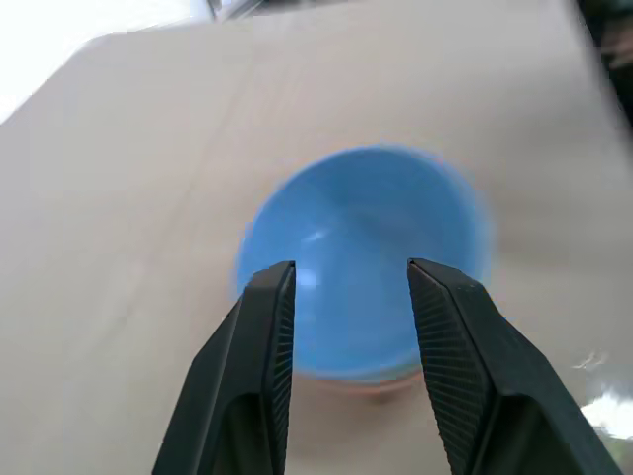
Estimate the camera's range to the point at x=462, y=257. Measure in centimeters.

Maybe 20.6cm.

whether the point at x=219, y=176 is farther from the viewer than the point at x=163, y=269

Yes

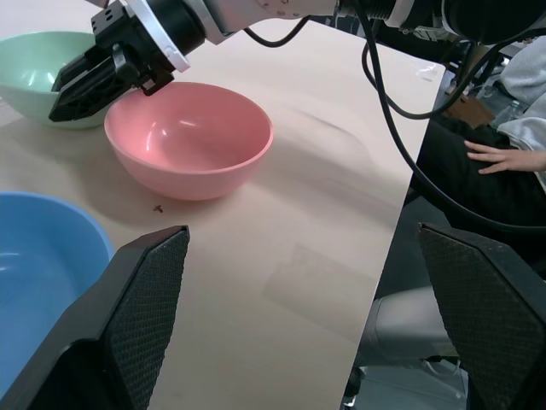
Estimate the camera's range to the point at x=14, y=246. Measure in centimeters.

Maybe 20.7cm.

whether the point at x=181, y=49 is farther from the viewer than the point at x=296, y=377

Yes

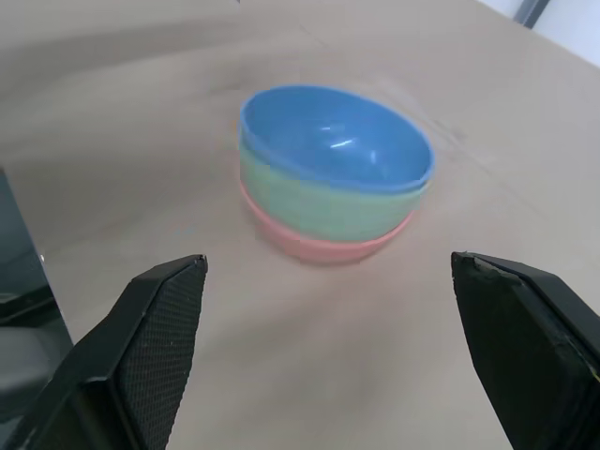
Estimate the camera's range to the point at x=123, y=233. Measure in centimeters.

Maybe 27.8cm.

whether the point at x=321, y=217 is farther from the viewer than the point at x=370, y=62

No

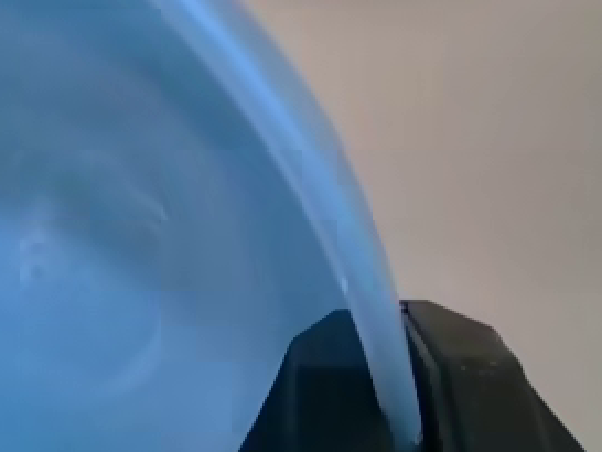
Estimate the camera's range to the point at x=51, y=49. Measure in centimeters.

Maybe 11.4cm.

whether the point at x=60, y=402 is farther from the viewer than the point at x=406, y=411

Yes

